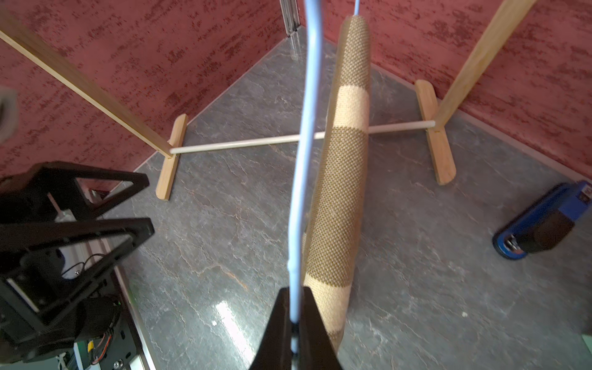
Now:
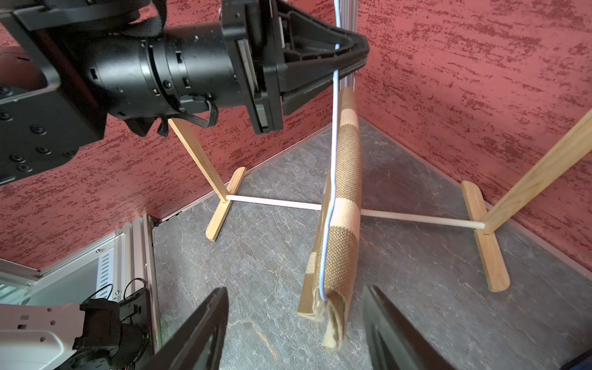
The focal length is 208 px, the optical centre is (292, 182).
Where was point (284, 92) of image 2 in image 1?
moved
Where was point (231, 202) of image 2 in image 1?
[178, 155]
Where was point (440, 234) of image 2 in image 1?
[394, 141]
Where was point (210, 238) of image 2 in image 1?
[162, 197]
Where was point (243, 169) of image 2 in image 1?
[185, 117]
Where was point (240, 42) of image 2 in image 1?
moved
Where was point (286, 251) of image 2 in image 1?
[243, 192]
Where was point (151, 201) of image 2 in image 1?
hidden
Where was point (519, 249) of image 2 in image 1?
[466, 139]
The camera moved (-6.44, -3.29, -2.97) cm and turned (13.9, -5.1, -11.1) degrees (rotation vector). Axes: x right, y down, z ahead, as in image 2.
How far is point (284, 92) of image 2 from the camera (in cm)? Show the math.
Match in image 1: it moved, so can't triangulate
Depth by eye ≈ 16.2 cm
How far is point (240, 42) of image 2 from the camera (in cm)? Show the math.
Match in image 1: it moved, so can't triangulate
Depth by eye ≈ 12.6 cm
